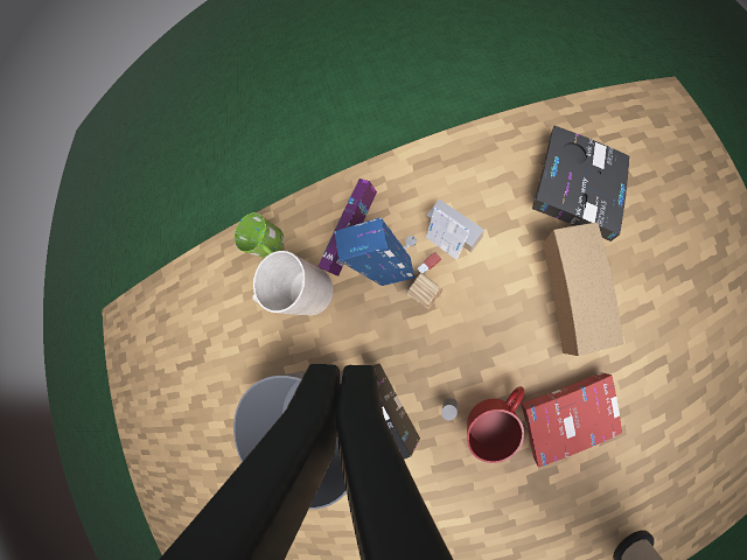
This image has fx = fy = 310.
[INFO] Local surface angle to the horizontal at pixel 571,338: 89 degrees
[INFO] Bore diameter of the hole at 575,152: 46 millimeters
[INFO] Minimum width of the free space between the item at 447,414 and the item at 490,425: 22 millimeters
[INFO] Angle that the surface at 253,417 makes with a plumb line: 0 degrees
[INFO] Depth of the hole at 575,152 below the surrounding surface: 7 millimeters
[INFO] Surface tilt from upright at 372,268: 0 degrees
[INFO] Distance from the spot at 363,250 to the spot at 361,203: 208 millimeters
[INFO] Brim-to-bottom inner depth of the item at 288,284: 109 millimeters
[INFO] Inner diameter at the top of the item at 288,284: 93 millimeters
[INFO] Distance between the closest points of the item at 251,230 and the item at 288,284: 34 millimeters
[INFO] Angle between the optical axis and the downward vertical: 20 degrees
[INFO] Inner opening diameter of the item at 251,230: 76 millimeters
